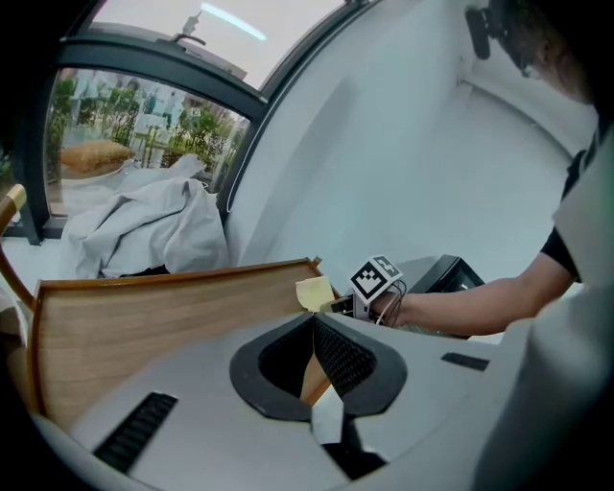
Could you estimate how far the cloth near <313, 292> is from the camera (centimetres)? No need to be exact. 36 centimetres
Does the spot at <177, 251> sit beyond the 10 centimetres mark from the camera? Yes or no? yes
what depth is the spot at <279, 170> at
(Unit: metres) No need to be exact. 0.40 metres
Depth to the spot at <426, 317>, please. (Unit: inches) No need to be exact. 8 inches
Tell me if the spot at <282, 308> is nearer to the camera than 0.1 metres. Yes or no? no
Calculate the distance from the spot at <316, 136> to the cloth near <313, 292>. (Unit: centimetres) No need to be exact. 45 centimetres
